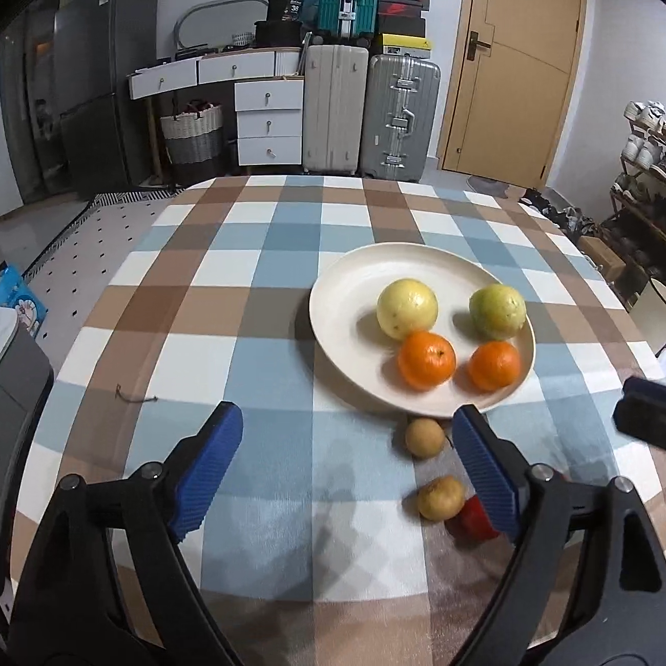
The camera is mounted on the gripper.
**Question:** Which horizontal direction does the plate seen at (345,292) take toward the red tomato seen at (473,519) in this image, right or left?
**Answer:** right

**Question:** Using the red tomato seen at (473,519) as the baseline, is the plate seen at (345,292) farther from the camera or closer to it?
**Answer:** farther

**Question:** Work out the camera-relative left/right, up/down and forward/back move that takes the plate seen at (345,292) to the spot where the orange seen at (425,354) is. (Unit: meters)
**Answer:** right: 0.055, down: 0.049 and back: 0.079

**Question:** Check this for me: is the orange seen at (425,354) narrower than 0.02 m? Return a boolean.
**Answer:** false

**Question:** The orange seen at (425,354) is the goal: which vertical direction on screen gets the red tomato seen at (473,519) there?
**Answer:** up

